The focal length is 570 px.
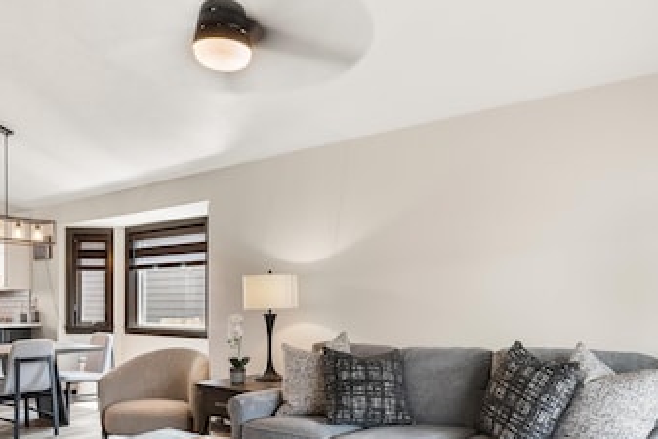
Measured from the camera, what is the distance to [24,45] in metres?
3.82

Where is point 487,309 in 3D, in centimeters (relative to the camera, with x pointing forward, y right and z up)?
(348, 97, -56)

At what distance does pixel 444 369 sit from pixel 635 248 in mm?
1211

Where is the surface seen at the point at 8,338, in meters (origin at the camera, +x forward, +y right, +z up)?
(7.11, -4.09, -1.54)

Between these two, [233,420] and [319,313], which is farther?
[319,313]

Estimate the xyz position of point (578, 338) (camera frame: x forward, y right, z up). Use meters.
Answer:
(3.14, 1.39, -0.67)

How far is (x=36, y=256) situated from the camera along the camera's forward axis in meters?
7.42

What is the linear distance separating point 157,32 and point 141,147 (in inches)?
66.9

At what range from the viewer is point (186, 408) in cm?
410

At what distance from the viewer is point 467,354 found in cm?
327

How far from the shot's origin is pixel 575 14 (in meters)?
2.80

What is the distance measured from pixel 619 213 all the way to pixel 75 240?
6.19 m

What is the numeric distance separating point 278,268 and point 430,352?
5.47 feet

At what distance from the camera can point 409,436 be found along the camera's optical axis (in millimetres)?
2860

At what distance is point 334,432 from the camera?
9.81 ft

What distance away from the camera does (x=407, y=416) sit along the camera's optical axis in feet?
10.4

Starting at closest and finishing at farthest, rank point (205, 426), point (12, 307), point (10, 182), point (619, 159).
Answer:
point (619, 159), point (205, 426), point (10, 182), point (12, 307)

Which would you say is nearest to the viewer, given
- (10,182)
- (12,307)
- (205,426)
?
(205,426)

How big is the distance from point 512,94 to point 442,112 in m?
0.46

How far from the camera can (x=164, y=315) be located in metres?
6.66

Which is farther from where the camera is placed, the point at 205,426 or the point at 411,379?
the point at 205,426

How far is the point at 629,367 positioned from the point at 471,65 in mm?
1802
